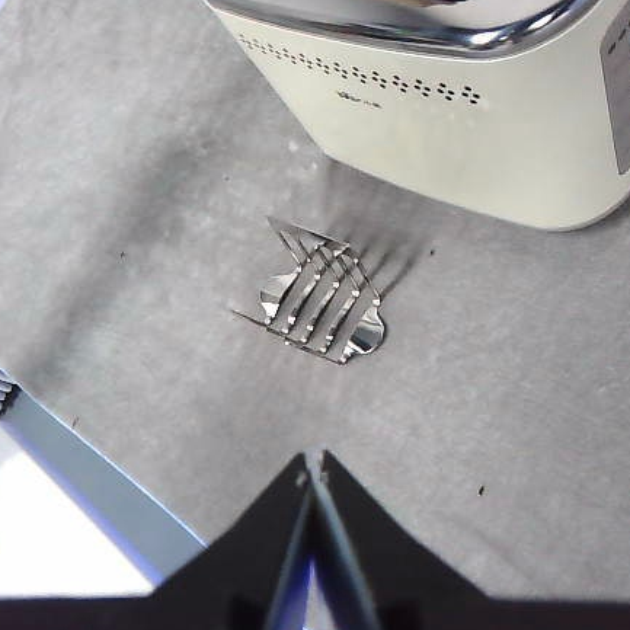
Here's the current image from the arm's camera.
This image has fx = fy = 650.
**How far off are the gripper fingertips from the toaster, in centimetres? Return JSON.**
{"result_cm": 24.6}

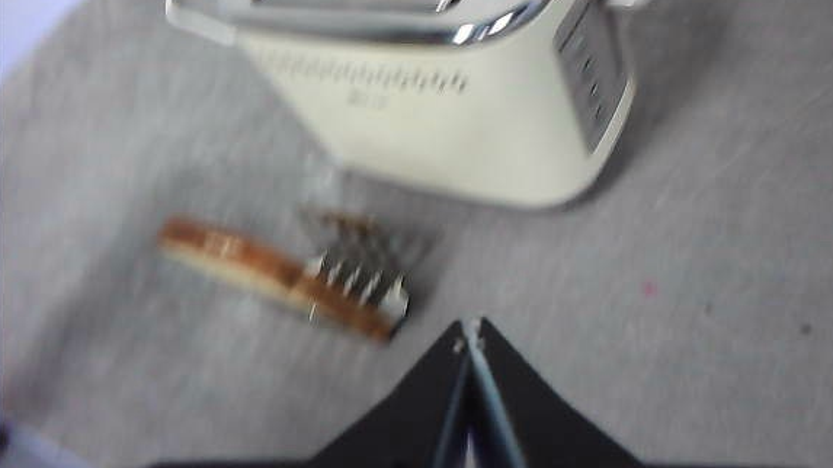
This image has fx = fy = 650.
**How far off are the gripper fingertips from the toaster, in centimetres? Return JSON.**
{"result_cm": 26.4}

